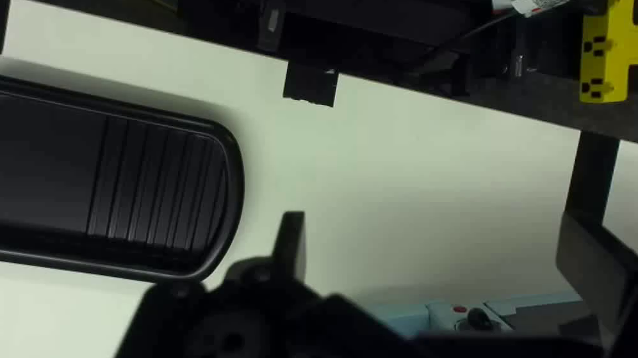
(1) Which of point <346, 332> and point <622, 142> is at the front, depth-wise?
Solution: point <346, 332>
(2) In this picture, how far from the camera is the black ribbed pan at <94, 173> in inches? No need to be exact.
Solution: around 17in
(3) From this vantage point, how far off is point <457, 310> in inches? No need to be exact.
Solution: around 18in
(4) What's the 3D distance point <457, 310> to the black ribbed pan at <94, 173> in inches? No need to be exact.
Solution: around 15in
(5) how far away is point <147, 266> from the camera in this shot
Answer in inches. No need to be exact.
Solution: around 17in
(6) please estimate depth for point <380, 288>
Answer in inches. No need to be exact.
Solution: around 20in
